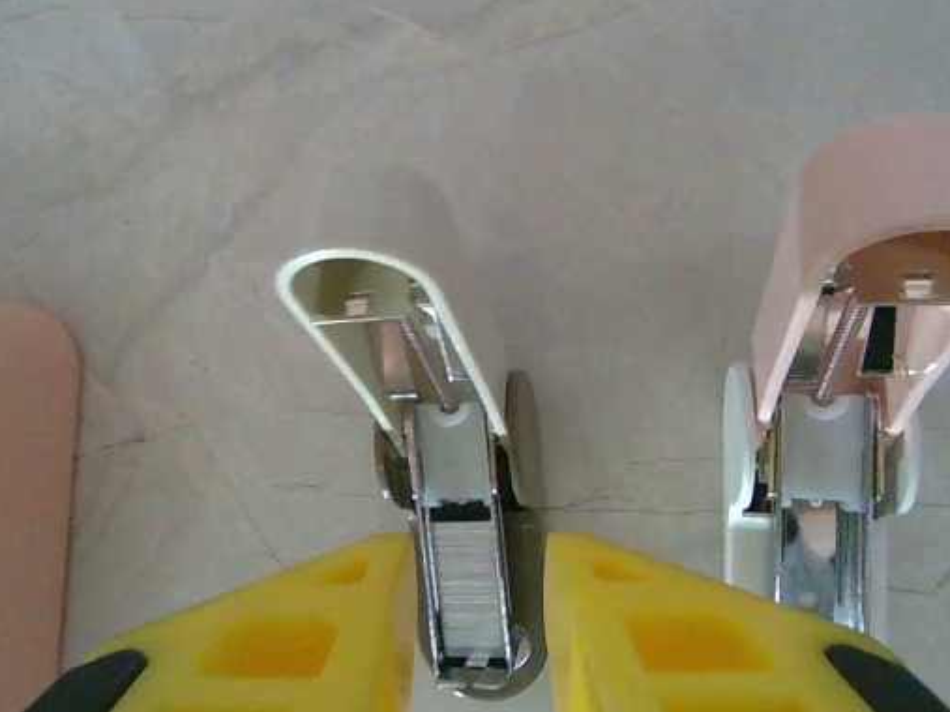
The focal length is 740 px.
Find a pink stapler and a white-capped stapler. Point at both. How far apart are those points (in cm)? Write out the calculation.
Pink stapler: at (900, 253), depth ≈ 7.9 cm
White-capped stapler: at (381, 283), depth ≈ 9.6 cm
Gap across the image ≈ 5.8 cm
Depth gap = 9.6 - 7.9 = 1.7 cm
Total distance = sqrt(gap across the image^2 + depth gap^2) = sqrt(5.8^2 + 1.7^2) = 6.0 cm
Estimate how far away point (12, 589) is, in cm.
15.6
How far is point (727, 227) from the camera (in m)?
0.146
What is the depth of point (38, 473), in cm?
16.2
